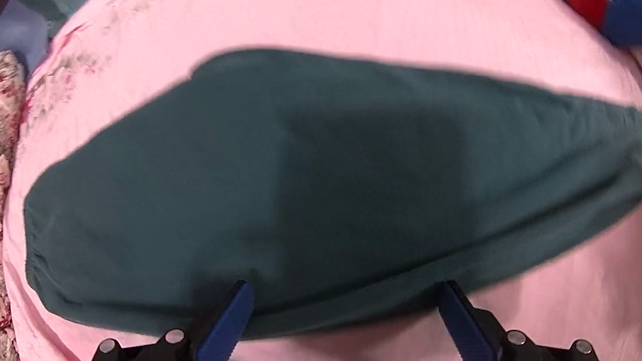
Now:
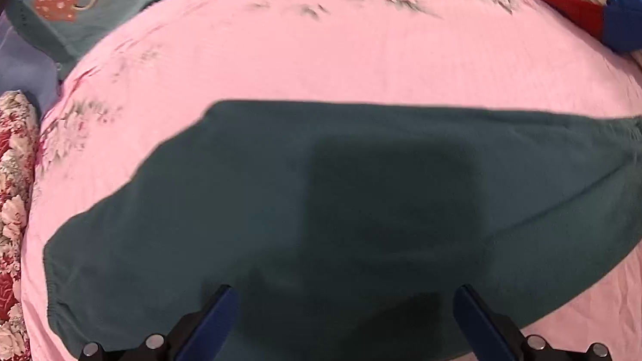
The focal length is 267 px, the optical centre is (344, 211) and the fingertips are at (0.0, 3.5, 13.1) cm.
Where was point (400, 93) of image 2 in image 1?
[392, 48]
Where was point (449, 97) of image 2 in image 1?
[440, 55]
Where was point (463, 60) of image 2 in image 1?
[457, 24]
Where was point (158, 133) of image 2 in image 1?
[146, 79]
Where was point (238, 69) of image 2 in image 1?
[231, 19]
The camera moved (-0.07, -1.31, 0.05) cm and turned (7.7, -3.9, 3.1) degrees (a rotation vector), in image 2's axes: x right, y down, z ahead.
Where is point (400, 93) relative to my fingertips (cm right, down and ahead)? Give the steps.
Match in image 1: (392, 48)
Lens distortion: too large to triangulate
Depth by eye ≈ 18.0 cm
Right of the camera ≈ 4.2 cm
Down from the camera ≈ -8.8 cm
From the fingertips = (right, down, depth) - fingertips = (4.2, -8.8, 18.0) - (0.0, 3.5, 13.1) = (4.2, -12.3, 4.9) cm
Between the fingers? no
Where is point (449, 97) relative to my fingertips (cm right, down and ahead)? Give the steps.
Match in image 1: (440, 55)
Lens distortion: too large to triangulate
Depth by eye ≈ 17.5 cm
Right of the camera ≈ 7.9 cm
Down from the camera ≈ -8.6 cm
From the fingertips = (right, down, depth) - fingertips = (7.9, -8.6, 17.5) - (0.0, 3.5, 13.1) = (7.9, -12.1, 4.4) cm
Between the fingers? no
